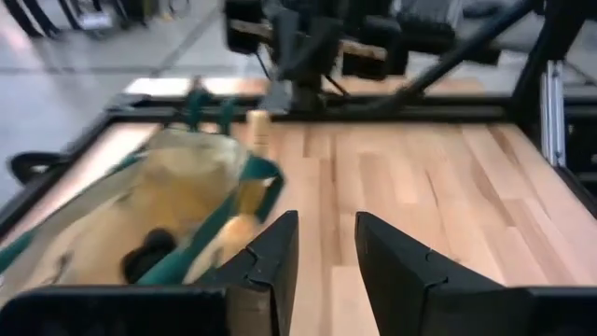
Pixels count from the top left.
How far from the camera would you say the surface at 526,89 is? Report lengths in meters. 0.414
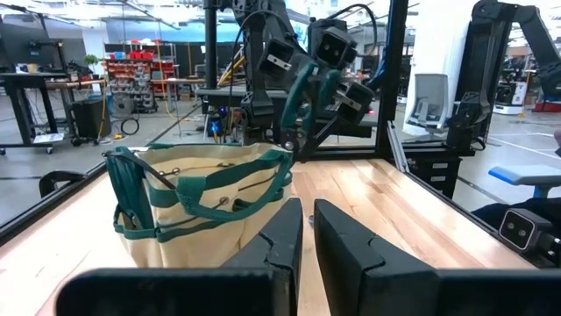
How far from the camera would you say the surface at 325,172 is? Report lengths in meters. 0.631
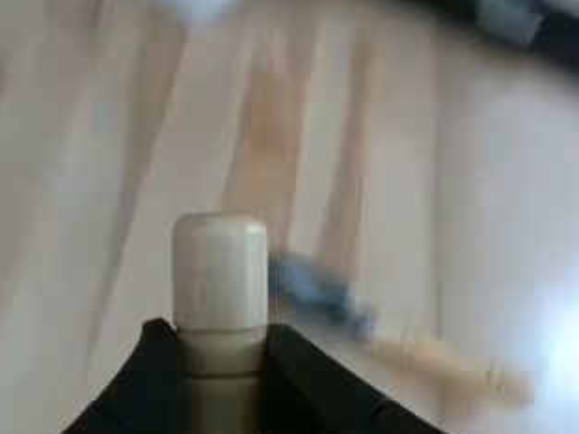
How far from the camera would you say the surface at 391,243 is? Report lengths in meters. 0.378
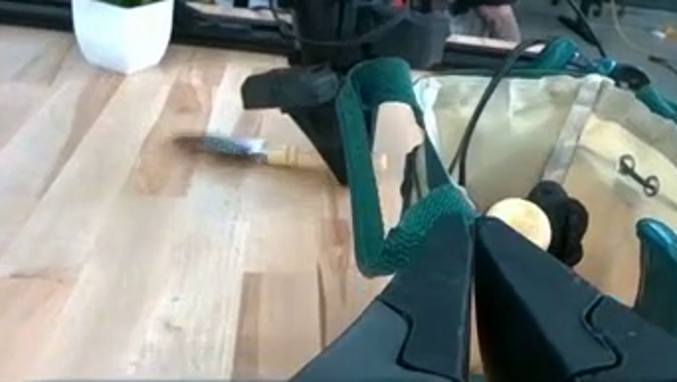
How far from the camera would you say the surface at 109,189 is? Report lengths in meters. 0.464
